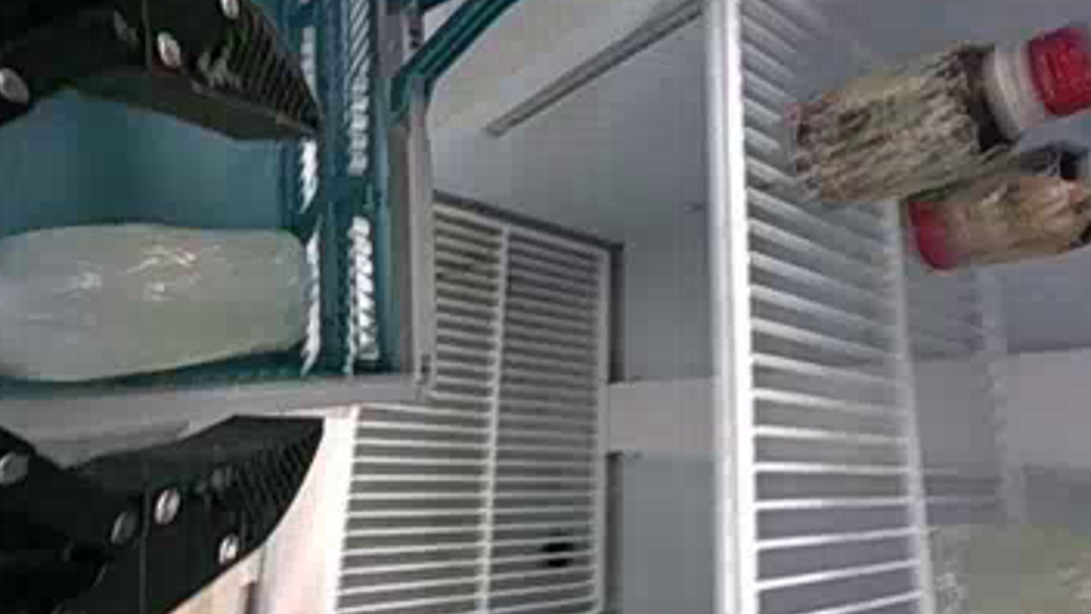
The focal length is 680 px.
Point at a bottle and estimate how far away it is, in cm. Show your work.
Location: (1036, 209)
Edges: (1032, 150), (1058, 252)
Size in the image = √((1058 − 1032)² + (252 − 150)²) = 105 px
True size ≈ 6.1 cm
Depth = focal length × true size ÷ size in the image = 680 × 6.1 ÷ 105 = 39.5 cm
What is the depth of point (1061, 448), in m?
0.477
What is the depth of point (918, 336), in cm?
55.2
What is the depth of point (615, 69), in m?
0.485
